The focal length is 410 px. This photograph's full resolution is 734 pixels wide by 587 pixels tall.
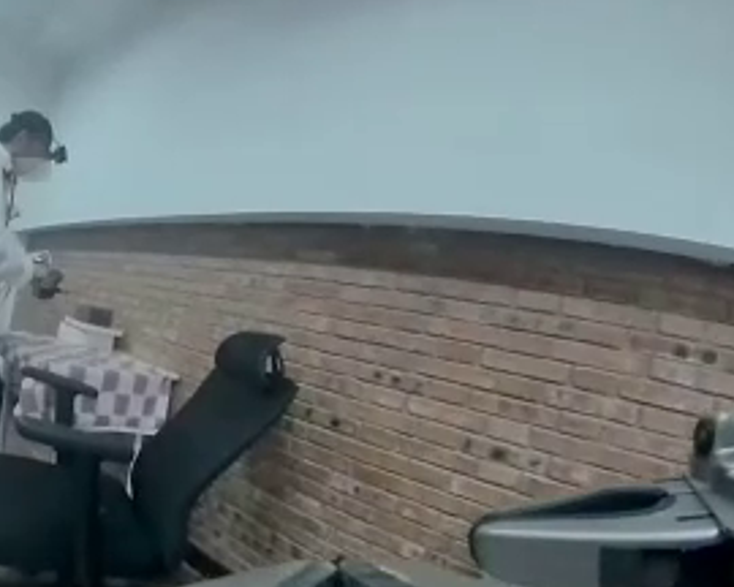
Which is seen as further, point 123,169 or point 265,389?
point 123,169

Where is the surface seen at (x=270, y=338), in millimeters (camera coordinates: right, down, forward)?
(-292, 133, 1221)

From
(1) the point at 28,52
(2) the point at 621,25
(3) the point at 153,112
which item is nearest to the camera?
(2) the point at 621,25

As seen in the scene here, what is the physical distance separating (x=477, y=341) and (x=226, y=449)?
73.5 cm

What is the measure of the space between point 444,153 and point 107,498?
1.404 meters

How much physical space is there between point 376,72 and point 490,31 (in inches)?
15.41

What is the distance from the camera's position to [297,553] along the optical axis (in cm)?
119.5

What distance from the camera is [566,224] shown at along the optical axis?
0.970 metres

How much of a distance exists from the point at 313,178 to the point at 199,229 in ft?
2.426

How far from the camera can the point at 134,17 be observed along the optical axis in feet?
8.667

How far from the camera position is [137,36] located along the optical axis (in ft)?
8.319

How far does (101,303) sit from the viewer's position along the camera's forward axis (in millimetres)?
2131

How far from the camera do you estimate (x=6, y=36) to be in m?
2.646

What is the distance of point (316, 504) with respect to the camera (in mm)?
1212

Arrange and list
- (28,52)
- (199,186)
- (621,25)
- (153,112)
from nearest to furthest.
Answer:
(621,25) → (199,186) → (153,112) → (28,52)

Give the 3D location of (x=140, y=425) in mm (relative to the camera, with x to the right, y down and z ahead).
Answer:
(-919, 518, 1463)

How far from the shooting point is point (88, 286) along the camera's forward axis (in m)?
2.262

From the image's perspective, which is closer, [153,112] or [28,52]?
[153,112]

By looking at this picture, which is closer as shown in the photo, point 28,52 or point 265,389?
point 265,389

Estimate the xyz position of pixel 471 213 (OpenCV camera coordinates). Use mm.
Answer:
(275, -214, 1087)

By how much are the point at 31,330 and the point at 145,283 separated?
1699 millimetres

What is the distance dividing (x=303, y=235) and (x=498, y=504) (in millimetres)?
1100

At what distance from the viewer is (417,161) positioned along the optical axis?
120.1 centimetres
